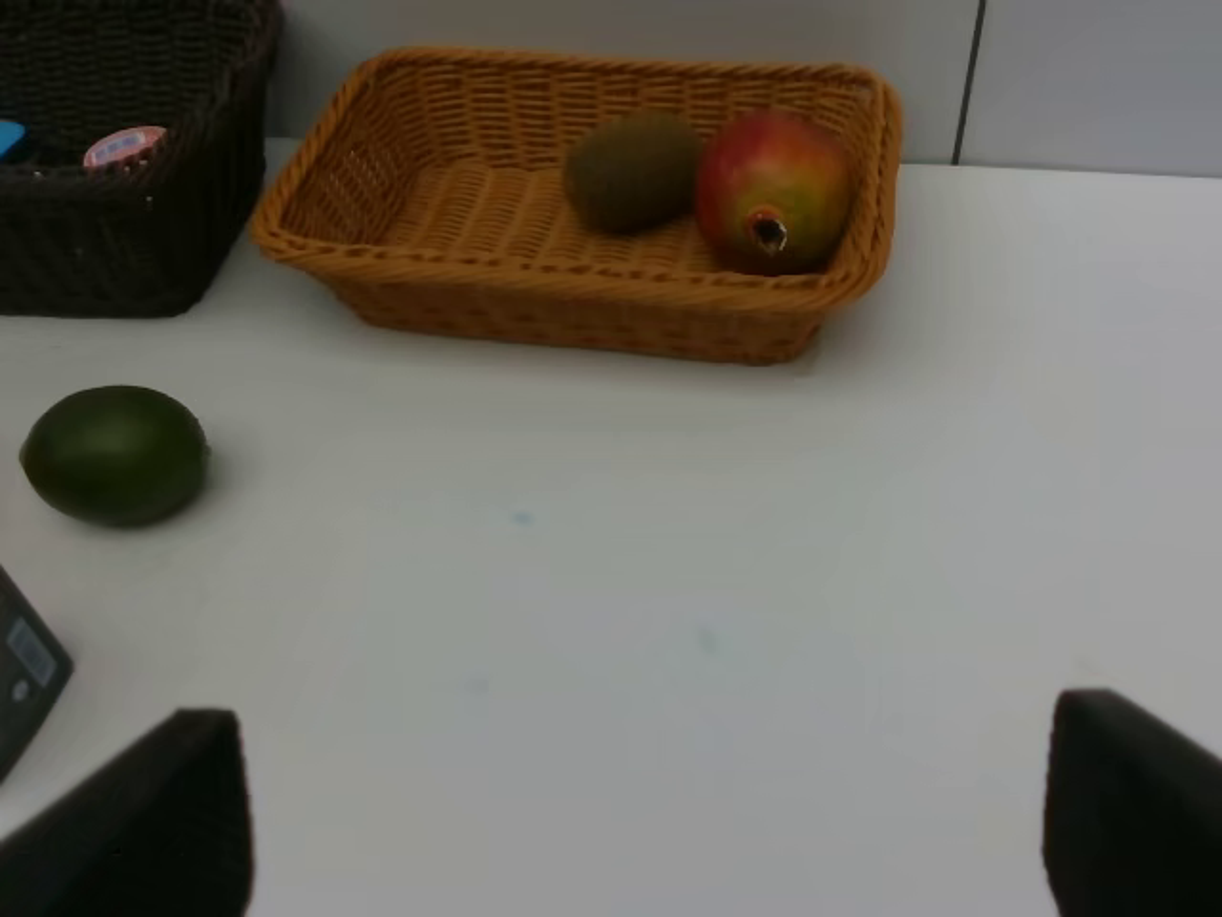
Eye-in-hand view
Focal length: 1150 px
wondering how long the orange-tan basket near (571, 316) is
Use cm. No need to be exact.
~30 centimeters
